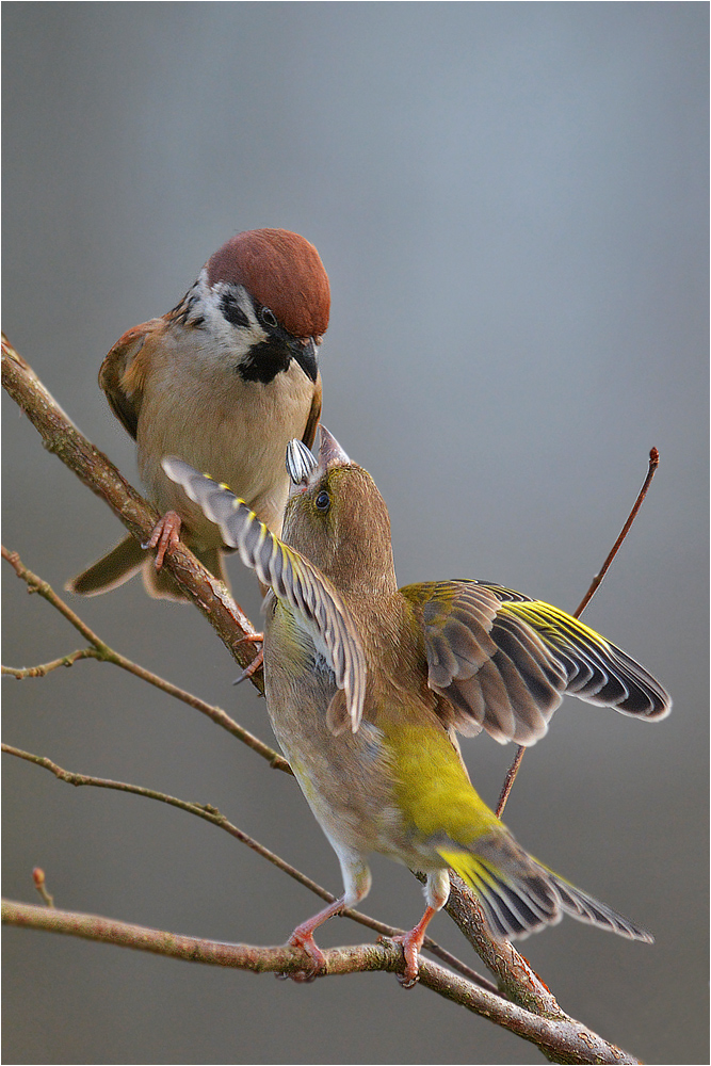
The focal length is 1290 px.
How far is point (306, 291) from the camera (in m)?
0.281
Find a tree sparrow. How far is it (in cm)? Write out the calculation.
Pixel: (217, 396)
Opposite edges: (106, 591), (288, 232)
Span in pixels = sqrt((288 - 106)^2 + (591 - 232)^2) = 402 px
Actual span: about 9.8 cm
Depth = focal length * actual span / span in pixels = 1290 * 9.8 / 402 = 31.4 cm
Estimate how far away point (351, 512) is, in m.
0.227
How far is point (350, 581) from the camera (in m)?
0.228
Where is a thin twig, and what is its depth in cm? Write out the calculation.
Pixel: (582, 608)
Opposite edges: (496, 812), (656, 451)
Span in pixels = sqrt((656 - 496)^2 + (812 - 451)^2) = 395 px
Actual span: about 7.6 cm
Depth = focal length * actual span / span in pixels = 1290 * 7.6 / 395 = 24.8 cm
